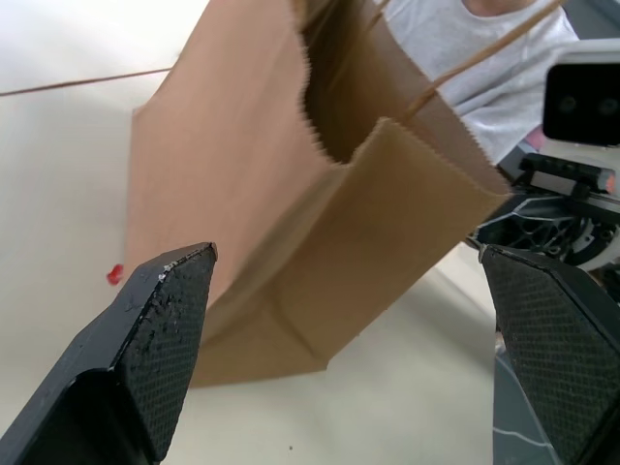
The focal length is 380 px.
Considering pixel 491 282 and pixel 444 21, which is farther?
pixel 444 21

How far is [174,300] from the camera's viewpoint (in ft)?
0.242

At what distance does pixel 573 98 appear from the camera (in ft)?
0.613

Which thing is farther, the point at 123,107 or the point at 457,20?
the point at 457,20

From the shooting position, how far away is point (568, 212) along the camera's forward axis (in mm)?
181

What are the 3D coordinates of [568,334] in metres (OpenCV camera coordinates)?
(0.046, 0.018, 0.068)

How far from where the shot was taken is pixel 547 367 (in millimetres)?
73

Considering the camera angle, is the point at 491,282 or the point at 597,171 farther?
the point at 597,171

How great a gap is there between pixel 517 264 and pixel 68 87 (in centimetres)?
29.3

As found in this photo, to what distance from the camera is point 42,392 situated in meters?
0.053

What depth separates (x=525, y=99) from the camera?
2.486 ft

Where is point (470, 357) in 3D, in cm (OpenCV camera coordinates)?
(13.4, 10.4, 31.6)

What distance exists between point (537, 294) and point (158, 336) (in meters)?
0.074

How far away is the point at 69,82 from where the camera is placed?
26.1 centimetres

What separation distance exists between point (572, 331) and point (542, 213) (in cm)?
12.0

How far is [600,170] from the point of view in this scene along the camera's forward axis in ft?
0.599

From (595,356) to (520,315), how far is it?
0.87 inches
